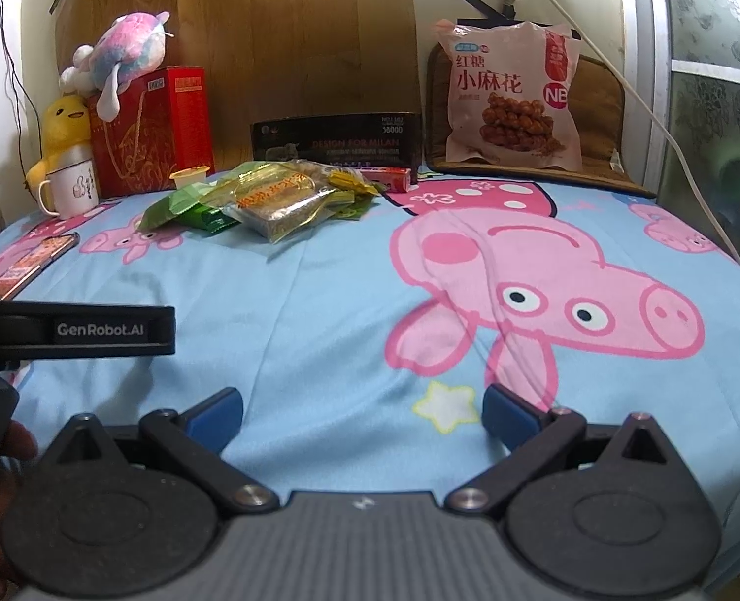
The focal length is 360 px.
Seen from the camera, of pixel (175,242) and pixel (300,445) the further one is pixel (175,242).
Pixel (313,317) is at a depth of 19.6 cm.
Of the pair pixel (232,78) and pixel (123,255), the one farther out is pixel (232,78).
The distance from the camera to pixel (533,414) is 9.4 cm.
Pixel (561,264) lies at roughly 23.3 cm from the camera.
